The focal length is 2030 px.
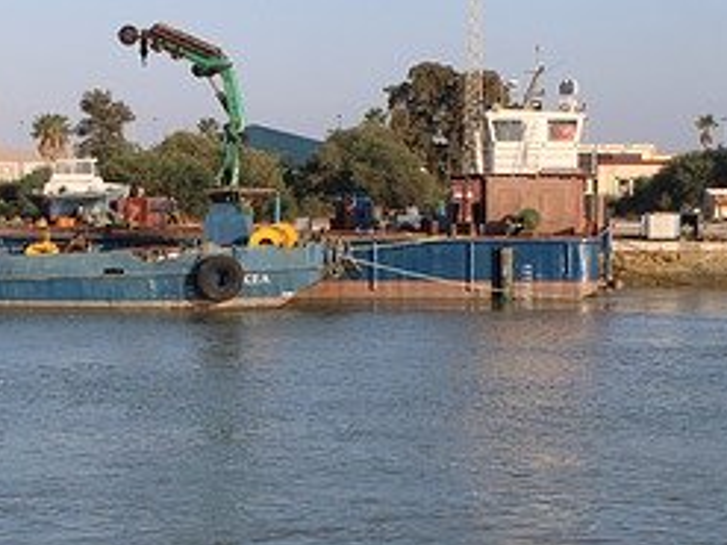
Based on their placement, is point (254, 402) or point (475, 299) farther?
point (475, 299)

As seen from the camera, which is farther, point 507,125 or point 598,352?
point 507,125

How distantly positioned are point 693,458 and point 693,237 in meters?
45.3

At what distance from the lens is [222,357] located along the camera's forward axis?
4016 centimetres

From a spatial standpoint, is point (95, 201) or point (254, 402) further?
point (95, 201)

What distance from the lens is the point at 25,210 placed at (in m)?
77.7

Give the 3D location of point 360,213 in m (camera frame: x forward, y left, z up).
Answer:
(62.04, 0.10, 1.79)

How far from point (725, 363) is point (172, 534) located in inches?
809

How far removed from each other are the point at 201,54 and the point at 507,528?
36412mm

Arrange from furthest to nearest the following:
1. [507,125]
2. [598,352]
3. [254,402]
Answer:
[507,125], [598,352], [254,402]

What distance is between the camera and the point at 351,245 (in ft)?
185

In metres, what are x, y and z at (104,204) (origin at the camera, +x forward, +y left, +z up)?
(65.45, 8.38, 2.19)

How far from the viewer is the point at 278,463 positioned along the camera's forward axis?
2617 cm

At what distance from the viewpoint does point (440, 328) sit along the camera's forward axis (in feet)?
156

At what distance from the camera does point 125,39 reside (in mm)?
56694

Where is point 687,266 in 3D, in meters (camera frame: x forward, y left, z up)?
(64.01, -9.92, 0.20)

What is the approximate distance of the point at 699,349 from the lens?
140 feet

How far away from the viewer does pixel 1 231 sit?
57.5m

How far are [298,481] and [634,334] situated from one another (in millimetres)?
22039

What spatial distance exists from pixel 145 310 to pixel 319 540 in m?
30.8

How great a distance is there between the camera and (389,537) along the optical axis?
21113mm

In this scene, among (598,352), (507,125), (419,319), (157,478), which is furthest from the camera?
(507,125)

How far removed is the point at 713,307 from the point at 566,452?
1104 inches
